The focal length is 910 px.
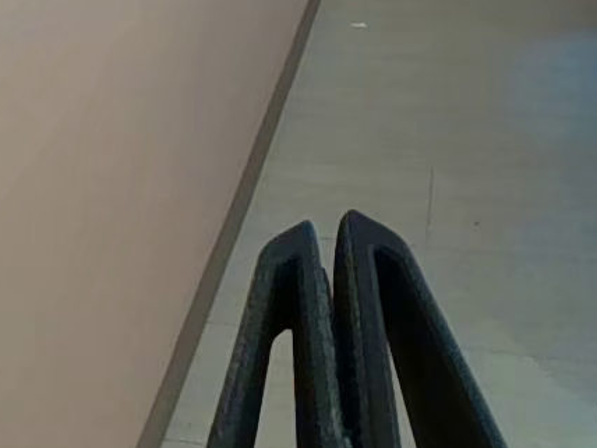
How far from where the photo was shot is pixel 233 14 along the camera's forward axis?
1.204 meters

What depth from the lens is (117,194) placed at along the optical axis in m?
0.805

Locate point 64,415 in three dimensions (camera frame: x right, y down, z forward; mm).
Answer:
(-189, 154, 714)

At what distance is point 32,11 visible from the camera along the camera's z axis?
2.011 feet

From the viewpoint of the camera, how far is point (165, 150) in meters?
0.943

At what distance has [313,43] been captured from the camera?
1.844 m

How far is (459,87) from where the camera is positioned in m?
1.668

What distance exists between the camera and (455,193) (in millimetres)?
1376

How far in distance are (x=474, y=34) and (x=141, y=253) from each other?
1171mm

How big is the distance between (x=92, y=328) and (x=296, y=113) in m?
0.896

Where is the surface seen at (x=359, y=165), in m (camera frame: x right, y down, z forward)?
(0.094, -0.092, 1.447)

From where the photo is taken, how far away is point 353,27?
1906 millimetres

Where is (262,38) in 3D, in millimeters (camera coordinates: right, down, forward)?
(-56, -283, 1409)

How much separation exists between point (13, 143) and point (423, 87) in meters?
1.167

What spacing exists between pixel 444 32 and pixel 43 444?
1403 mm

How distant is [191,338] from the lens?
107.7 cm

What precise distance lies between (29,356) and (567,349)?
2.254 feet
